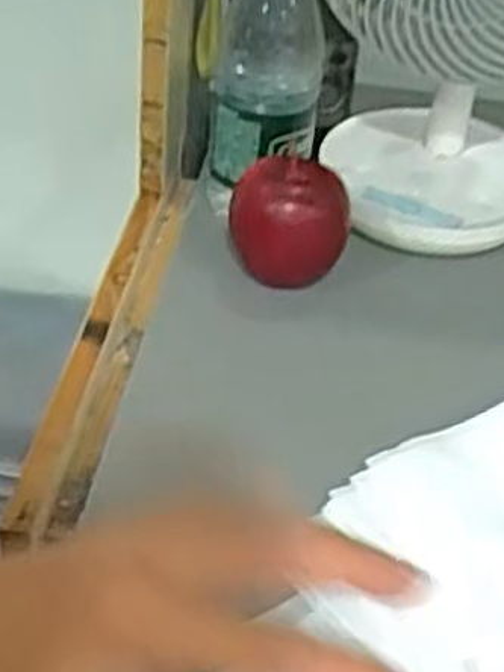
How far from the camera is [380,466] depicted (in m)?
0.494

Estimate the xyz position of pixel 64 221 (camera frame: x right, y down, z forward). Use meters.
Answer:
(-0.156, -0.095, 0.900)

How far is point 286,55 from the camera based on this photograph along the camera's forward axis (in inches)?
24.06

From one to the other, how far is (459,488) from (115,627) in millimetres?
191

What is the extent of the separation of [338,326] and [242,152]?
0.117m

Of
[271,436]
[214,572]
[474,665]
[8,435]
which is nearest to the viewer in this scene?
[214,572]

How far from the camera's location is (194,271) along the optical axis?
629 mm

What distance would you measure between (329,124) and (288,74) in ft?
0.310

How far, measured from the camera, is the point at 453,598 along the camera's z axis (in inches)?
17.38

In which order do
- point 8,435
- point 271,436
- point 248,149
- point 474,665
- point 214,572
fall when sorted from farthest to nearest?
point 8,435
point 248,149
point 271,436
point 474,665
point 214,572

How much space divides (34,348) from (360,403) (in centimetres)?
27.6

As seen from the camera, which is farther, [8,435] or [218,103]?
[8,435]

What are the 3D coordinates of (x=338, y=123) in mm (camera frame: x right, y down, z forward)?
(56, -138, 705)

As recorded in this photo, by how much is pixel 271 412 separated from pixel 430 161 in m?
0.227

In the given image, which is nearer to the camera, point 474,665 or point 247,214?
point 474,665

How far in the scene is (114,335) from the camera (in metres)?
0.577

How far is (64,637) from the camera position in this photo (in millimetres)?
347

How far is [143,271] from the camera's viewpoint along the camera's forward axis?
619 millimetres

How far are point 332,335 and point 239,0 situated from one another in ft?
0.631

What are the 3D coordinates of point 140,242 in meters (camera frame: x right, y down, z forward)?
(-0.065, -0.054, 0.628)

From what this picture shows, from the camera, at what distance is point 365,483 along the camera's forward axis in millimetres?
488

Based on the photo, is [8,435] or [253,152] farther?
[8,435]

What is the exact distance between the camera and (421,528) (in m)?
0.463
